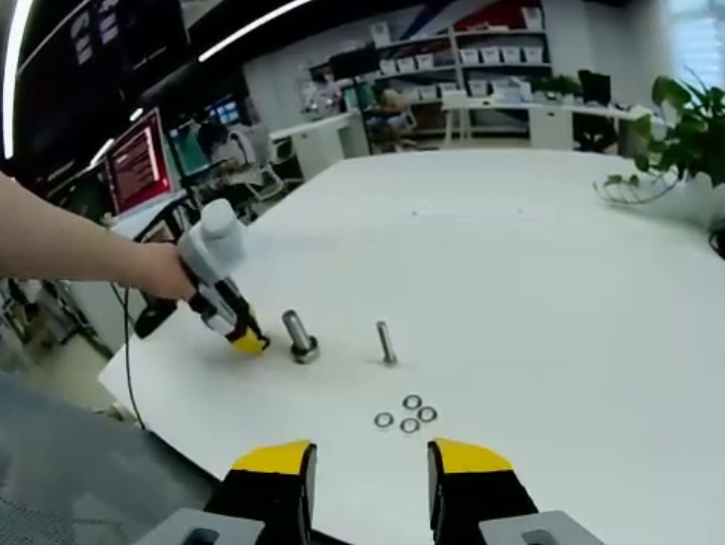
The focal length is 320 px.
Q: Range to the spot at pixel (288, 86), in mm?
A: 5233
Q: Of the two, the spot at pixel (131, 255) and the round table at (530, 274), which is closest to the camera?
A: spot at pixel (131, 255)
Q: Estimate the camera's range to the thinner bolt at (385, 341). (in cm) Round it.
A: 33
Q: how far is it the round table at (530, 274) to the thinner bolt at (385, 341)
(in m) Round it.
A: 0.25
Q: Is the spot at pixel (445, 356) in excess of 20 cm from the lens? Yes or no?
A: yes
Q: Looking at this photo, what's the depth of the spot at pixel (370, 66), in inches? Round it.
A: 133
